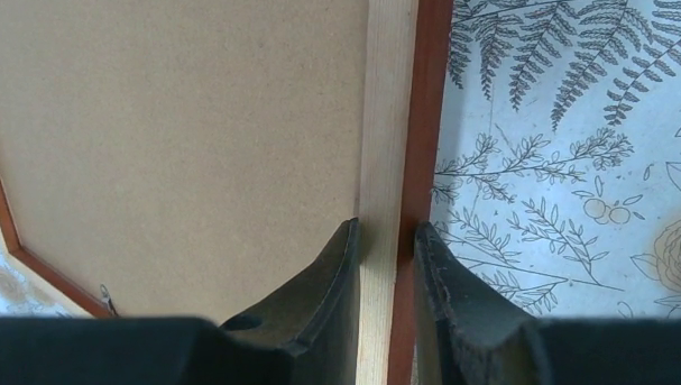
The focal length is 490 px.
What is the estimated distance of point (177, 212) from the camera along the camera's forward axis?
0.23 meters

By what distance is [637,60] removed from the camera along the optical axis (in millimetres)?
170

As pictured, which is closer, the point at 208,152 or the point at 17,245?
the point at 208,152

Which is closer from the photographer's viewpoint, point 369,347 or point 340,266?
point 340,266

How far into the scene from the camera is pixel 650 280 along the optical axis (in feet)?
0.67

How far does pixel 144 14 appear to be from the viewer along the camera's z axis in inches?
7.71

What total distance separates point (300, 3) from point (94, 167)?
18.1cm

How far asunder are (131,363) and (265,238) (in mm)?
164

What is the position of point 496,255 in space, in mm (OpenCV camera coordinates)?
(76, 31, 231)

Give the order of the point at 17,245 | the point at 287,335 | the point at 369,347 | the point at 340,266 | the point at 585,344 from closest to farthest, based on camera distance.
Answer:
1. the point at 585,344
2. the point at 287,335
3. the point at 340,266
4. the point at 369,347
5. the point at 17,245

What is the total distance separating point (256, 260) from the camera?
207 millimetres

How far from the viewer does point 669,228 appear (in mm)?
190

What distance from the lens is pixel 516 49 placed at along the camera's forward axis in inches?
7.40

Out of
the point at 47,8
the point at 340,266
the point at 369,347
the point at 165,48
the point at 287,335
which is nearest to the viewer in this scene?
the point at 287,335

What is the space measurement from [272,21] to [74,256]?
0.26 meters

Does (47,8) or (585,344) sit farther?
(47,8)

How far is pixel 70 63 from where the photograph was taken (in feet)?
0.82

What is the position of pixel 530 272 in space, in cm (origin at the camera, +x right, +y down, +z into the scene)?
(9.2, 3.8, 22.7)

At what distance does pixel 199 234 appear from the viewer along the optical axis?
226mm

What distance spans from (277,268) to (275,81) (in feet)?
0.26

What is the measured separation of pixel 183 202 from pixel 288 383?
185mm

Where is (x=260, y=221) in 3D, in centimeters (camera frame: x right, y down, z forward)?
(-3.1, 1.1, 19.5)

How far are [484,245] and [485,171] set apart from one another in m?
0.04
